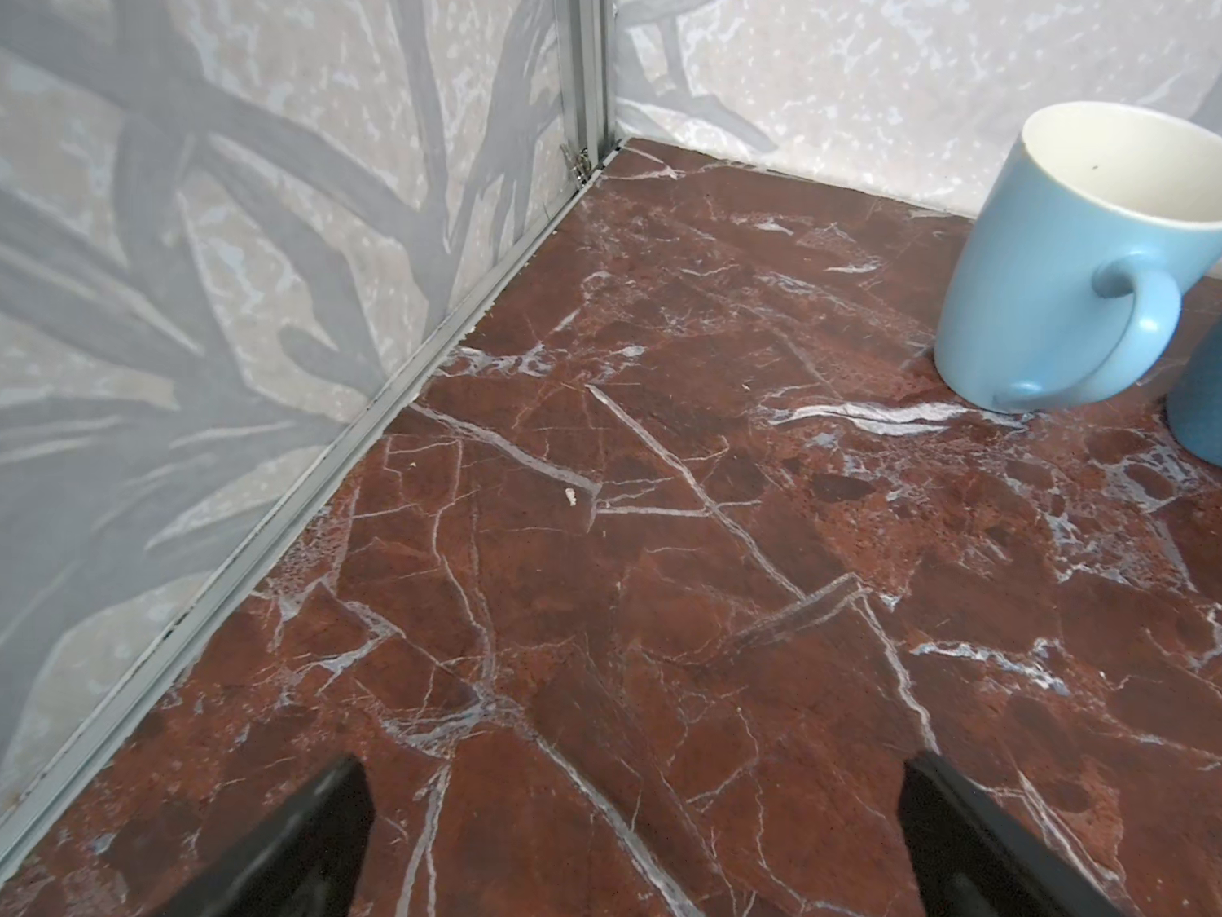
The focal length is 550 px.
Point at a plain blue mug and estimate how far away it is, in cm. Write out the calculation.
Location: (1058, 259)
Edge pixels: (981, 212), (1179, 311)
Size in the image = sqrt((1179 - 981)^2 + (311 - 212)^2) = 221 px
Real size: about 8.1 cm
Distance = focal length * real size / size in the image = 550 * 8.1 / 221 = 20.2 cm
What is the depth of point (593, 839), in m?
0.176
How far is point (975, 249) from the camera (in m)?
0.241
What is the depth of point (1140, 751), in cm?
19.1
